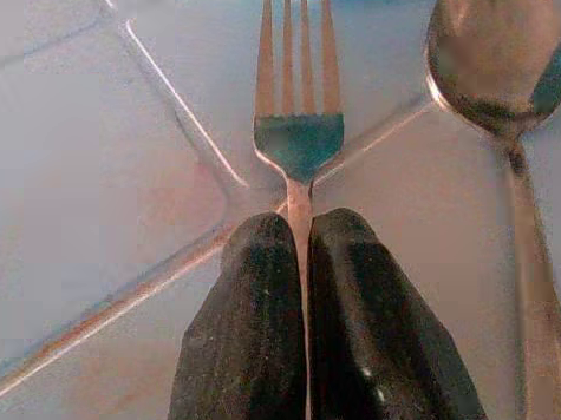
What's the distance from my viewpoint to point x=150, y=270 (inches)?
That's 4.2 inches.
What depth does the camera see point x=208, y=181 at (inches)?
About 4.8 inches from the camera.
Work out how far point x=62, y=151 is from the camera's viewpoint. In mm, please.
Roughly 130 millimeters from the viewpoint.
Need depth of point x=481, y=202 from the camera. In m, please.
Estimated at 0.119 meters.
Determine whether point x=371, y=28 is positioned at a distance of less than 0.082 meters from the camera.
No
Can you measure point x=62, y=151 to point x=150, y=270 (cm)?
The distance is about 5.0 centimeters.
